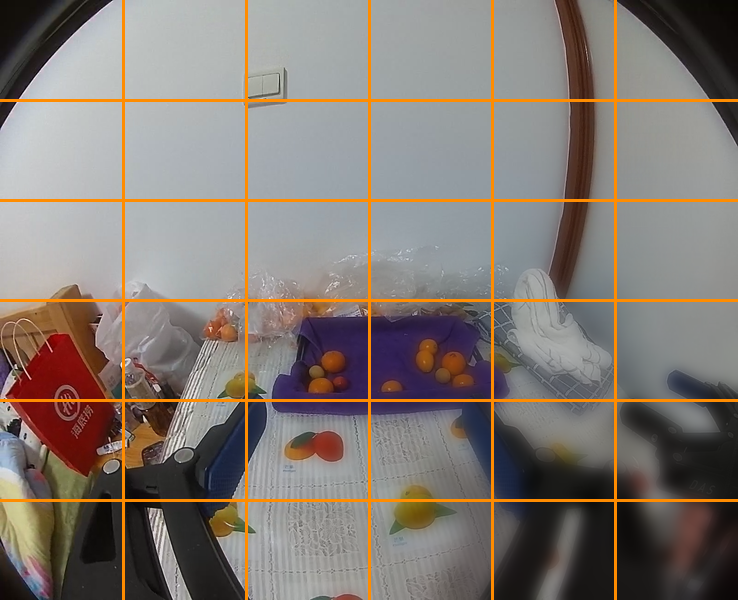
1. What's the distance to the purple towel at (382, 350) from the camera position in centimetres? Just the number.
53.9
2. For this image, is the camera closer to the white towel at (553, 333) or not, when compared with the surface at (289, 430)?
No.
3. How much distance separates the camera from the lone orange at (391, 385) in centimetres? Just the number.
43.4
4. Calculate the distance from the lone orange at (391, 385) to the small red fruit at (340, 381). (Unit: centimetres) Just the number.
8.2
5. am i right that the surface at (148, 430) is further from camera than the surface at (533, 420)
Yes.
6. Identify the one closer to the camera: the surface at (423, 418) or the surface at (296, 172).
surface at (423, 418)
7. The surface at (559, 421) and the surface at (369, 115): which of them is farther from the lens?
surface at (369, 115)
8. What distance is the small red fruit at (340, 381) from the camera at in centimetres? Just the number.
44.5
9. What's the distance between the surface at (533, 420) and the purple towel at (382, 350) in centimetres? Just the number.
30.8
